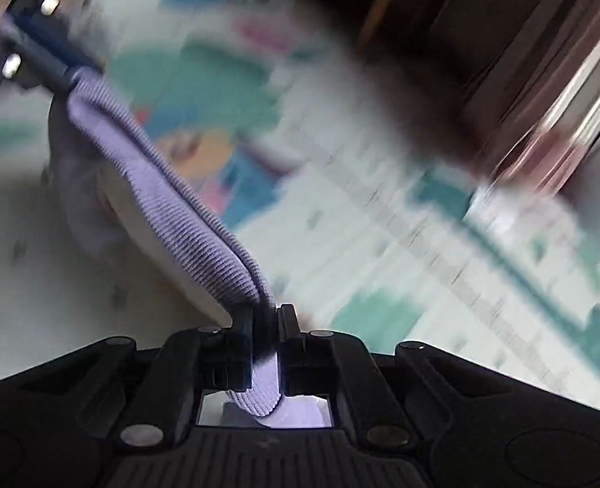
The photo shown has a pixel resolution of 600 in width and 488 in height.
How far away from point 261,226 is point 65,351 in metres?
0.304

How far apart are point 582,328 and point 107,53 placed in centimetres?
111.9

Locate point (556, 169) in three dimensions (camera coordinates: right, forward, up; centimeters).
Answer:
(57.4, 79.6, 15.3)

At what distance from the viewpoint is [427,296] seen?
61.3 centimetres

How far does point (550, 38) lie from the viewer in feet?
2.225

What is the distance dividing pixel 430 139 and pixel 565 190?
54.8cm

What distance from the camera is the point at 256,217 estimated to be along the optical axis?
57.6cm

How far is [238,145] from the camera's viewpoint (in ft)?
2.142

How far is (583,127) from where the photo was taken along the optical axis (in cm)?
70.9

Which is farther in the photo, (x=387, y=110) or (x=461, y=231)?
(x=387, y=110)

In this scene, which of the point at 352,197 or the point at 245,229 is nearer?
the point at 245,229

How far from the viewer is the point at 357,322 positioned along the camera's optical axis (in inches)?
21.01

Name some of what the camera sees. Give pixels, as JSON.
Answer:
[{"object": "lilac band", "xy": [169, 195]}]

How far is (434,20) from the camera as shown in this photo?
4.152 ft

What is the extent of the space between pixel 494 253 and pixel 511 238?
10.5cm

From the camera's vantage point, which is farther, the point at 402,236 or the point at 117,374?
the point at 402,236

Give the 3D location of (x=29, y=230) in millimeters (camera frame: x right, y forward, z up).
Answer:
(-314, 418, 11)

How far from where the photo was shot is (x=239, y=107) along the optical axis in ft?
2.355
